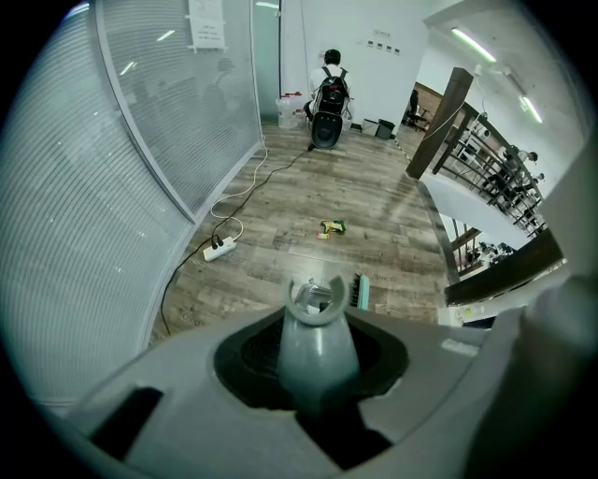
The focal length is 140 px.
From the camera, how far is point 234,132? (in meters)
1.121 meters
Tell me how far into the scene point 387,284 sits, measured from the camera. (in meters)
0.797 meters
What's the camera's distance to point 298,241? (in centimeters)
94.0 centimeters
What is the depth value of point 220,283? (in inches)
30.4 inches
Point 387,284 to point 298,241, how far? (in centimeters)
64.4 centimeters
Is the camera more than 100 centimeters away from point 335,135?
yes
